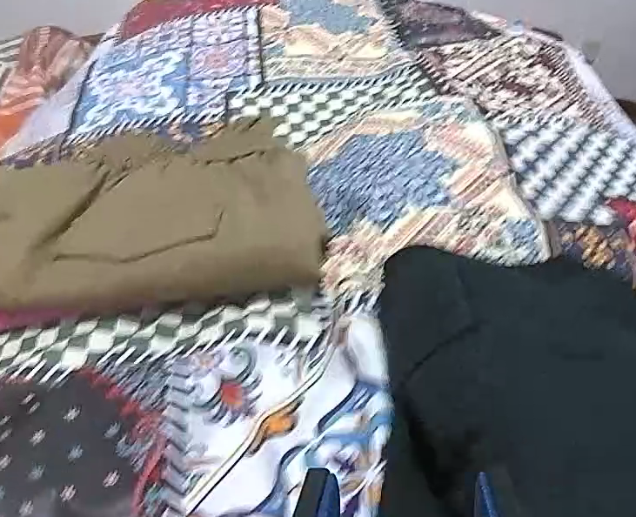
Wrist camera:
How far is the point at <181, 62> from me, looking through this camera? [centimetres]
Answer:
The distance from the camera to the point at <181, 62> is 57.9 centimetres.
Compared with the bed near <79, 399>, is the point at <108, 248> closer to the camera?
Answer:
no
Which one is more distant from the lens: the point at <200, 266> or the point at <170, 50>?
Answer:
Between the point at <200, 266> and the point at <170, 50>, the greater distance from the camera belongs to the point at <170, 50>.
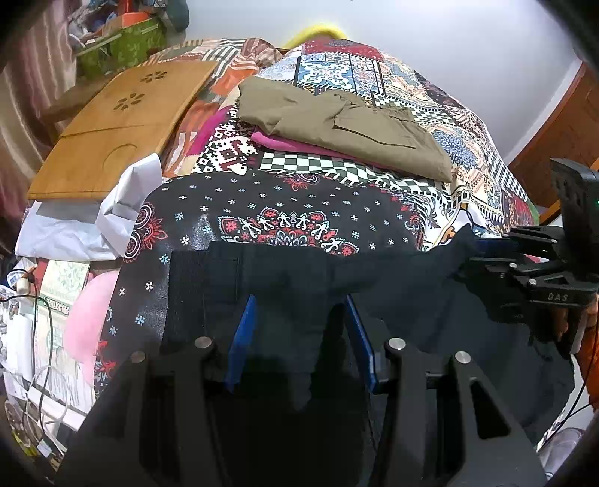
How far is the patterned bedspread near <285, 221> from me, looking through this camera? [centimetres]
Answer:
The distance from the camera to the patterned bedspread near <285, 221> is 16.7 centimetres.
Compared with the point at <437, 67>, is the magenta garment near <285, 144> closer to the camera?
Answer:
yes
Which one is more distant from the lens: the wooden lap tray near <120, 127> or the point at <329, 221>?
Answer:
Between the wooden lap tray near <120, 127> and the point at <329, 221>, the greater distance from the camera belongs to the wooden lap tray near <120, 127>.
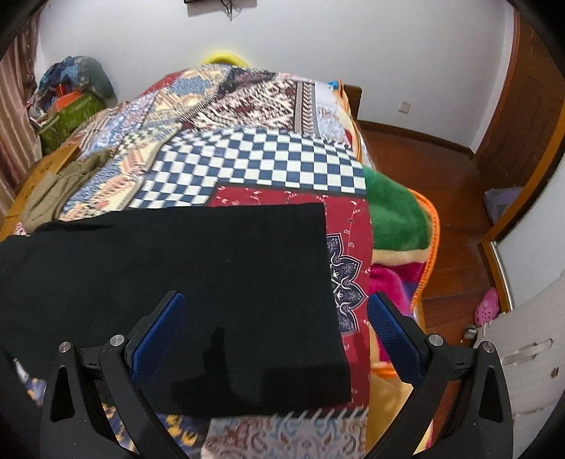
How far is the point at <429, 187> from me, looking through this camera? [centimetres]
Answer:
The distance from the camera to the point at <429, 187> is 102.6 centimetres.
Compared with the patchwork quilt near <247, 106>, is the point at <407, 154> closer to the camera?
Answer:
no
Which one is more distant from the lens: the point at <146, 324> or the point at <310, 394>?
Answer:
Between the point at <146, 324> and the point at <310, 394>, the greater distance from the camera belongs to the point at <310, 394>.
